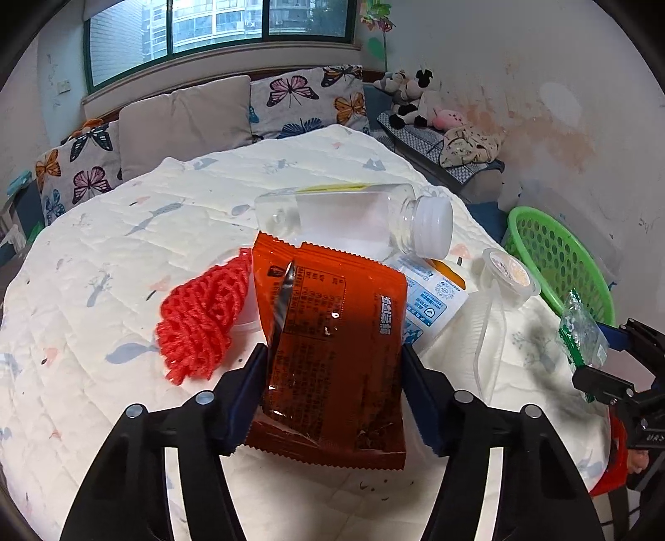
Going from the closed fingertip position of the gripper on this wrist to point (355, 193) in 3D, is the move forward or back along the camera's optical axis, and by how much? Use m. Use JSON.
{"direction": "forward", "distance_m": 0.029}

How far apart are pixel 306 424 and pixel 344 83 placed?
4.069 feet

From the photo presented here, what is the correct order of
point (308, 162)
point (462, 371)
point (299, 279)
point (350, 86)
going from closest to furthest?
point (299, 279) → point (462, 371) → point (308, 162) → point (350, 86)

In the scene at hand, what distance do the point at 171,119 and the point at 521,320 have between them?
115.6cm

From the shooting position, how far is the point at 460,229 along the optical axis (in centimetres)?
27.8

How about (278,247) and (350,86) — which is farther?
(350,86)

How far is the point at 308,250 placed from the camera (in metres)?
0.124

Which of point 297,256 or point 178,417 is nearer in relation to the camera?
point 178,417

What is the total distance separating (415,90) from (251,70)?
3.539 ft

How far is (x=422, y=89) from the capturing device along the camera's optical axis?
0.918 m

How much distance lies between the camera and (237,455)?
12.5cm

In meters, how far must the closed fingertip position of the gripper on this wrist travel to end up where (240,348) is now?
0.078

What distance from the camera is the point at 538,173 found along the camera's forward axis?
701 mm

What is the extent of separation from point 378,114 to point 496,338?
4.373 ft

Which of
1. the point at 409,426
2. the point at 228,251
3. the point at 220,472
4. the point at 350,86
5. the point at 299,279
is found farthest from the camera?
the point at 350,86

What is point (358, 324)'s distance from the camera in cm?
11.1

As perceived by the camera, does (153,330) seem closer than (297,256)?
No

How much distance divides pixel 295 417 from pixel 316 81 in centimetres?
117.9

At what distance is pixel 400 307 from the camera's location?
0.119 metres

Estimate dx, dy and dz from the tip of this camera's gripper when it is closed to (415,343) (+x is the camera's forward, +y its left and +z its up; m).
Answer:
(0.008, -0.049, 0.000)

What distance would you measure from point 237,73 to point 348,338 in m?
1.843

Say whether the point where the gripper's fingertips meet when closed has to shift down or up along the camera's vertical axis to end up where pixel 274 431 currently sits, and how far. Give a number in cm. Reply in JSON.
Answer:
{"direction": "down", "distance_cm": 2.6}

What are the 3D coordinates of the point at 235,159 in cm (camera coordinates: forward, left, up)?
(37.9, 16.3, 21.0)

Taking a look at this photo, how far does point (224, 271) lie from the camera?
0.534 feet

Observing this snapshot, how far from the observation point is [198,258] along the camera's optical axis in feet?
0.746

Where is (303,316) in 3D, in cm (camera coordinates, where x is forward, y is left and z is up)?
(10.8, 1.2, -1.4)

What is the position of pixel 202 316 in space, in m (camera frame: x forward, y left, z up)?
(0.130, 0.072, -0.019)
